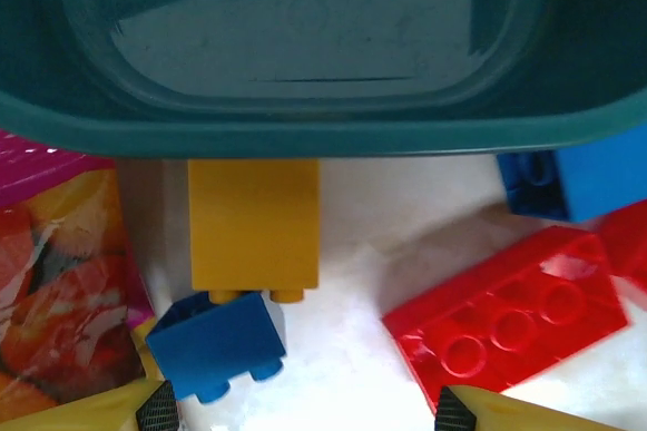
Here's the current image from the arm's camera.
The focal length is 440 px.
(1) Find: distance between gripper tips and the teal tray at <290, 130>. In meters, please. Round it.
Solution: approximately 0.06 m
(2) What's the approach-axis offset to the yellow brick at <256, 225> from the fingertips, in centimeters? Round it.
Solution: approximately 3 cm
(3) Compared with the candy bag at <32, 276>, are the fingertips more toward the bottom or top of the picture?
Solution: bottom
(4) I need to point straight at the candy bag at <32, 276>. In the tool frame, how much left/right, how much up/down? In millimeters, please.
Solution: left by 63 mm, then up by 21 mm
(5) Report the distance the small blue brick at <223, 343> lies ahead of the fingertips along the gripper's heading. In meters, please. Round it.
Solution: approximately 0.02 m
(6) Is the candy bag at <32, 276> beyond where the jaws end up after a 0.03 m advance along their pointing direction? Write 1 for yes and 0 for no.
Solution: 0
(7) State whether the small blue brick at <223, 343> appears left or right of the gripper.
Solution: left
